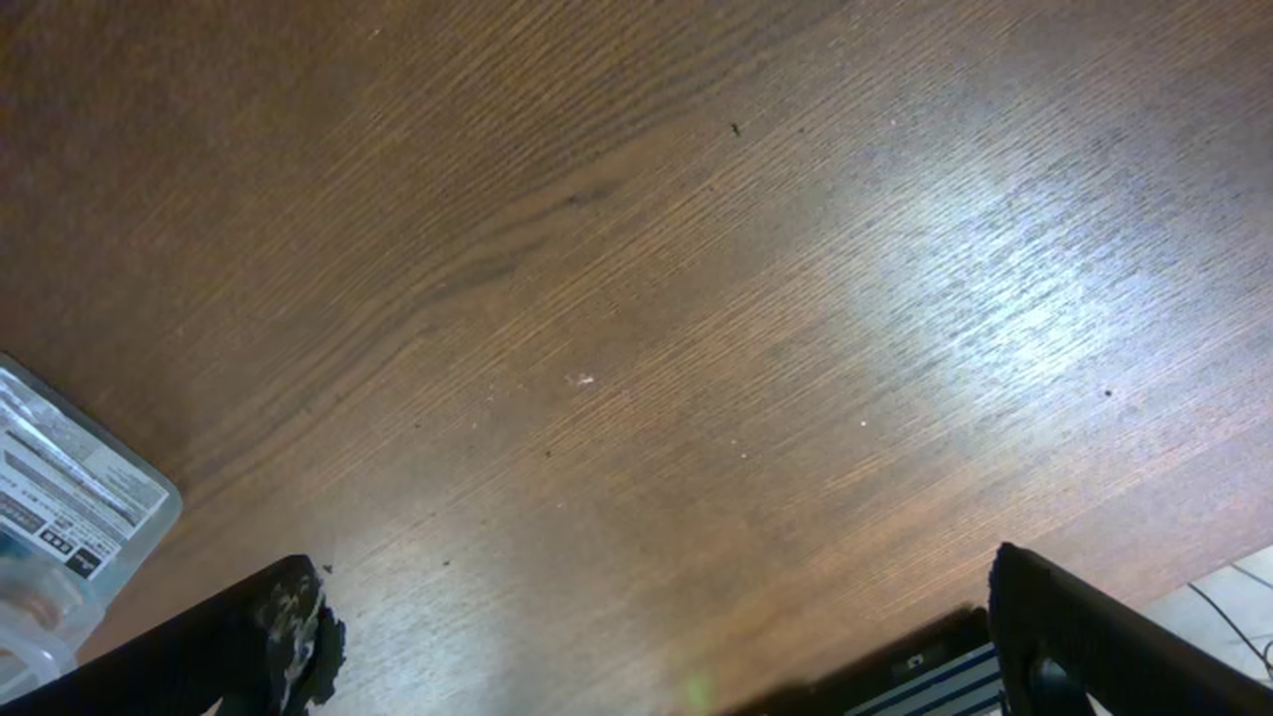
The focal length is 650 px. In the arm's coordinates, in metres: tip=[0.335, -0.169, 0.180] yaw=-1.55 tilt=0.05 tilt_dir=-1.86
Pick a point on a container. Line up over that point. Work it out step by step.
Container: pixel (90, 504)
Spot straight below the gripper: (612, 244)
Gap right in the picture ~ -0.220 m
Gap up in the picture ~ -0.100 m
Picture right, in the arm's axes = (cos(yaw), sin(yaw)) = (cos(-1.55), sin(-1.55)) = (0.021, -1.000)
Picture up, in the arm's axes = (-sin(yaw), cos(yaw)) = (1.000, 0.021)
Move = gap right * picture right + gap up * picture up = -0.220 * (0.021, -1.000) + (-0.100) * (1.000, 0.021) = (-0.105, 0.218) m
Goal = tip + move = (0.335, -0.169) + (-0.105, 0.218) = (0.230, 0.049) m
Distance to move = sqrt((-0.105)**2 + 0.218**2) = 0.242 m
Lined up to begin with (within 0.02 m)? 0.242 >= 0.02, so no
